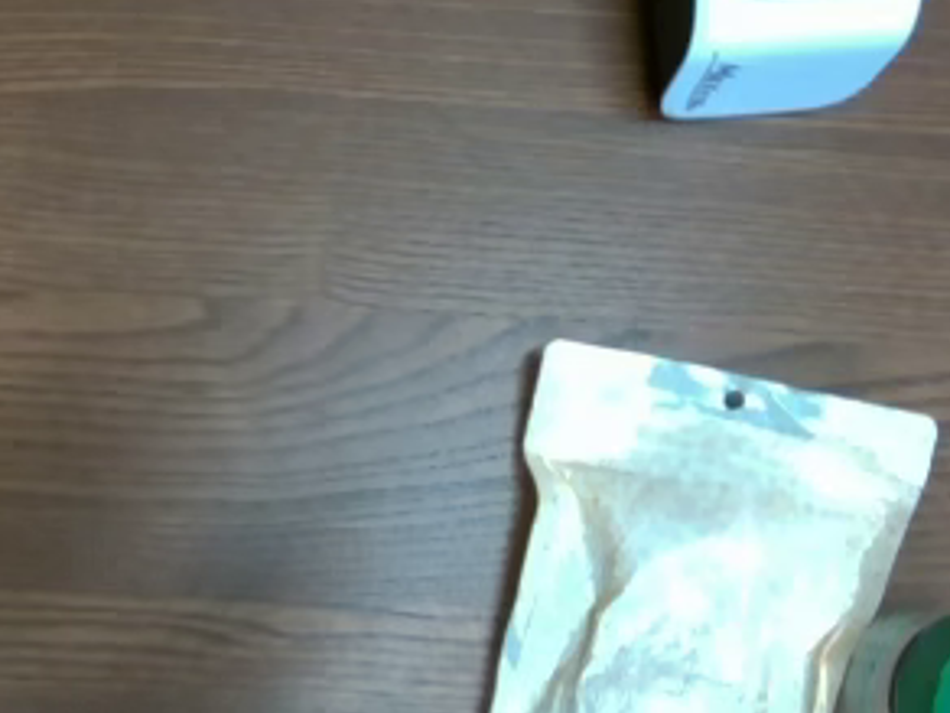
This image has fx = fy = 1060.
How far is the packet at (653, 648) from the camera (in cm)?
42.1
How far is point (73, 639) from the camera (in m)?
0.423
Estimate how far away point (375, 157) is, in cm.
44.0
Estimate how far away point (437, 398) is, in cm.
43.7
